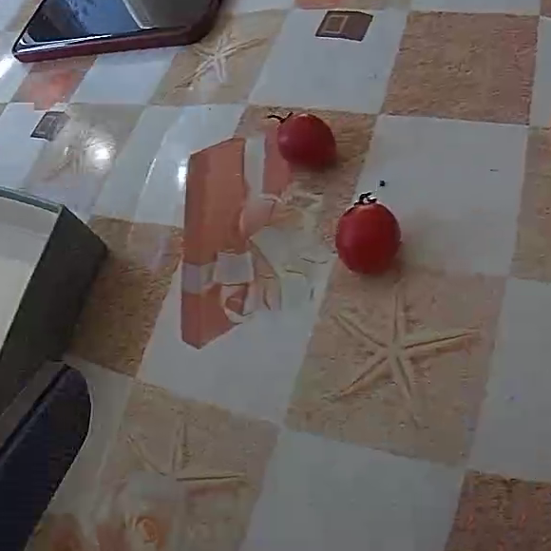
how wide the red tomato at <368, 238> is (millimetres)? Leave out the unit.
23
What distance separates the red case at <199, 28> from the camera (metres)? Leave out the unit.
0.304
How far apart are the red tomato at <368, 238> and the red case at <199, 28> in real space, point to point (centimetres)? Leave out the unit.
17.4
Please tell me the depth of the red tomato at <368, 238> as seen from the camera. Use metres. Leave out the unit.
0.195
